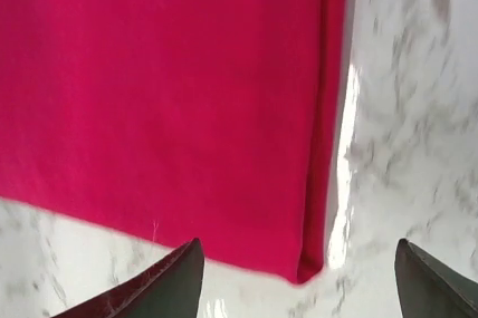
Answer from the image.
### How far left or right should I steer the arm to line up with the crimson cloth near <161, 58> (centimeters)? Tell me briefly.
6.8cm left, roughly.

### Give the along-axis distance from the fingertip plane to the crimson cloth near <161, 58>. (Unit: centimeters) Tell me briefly.
10.9cm.

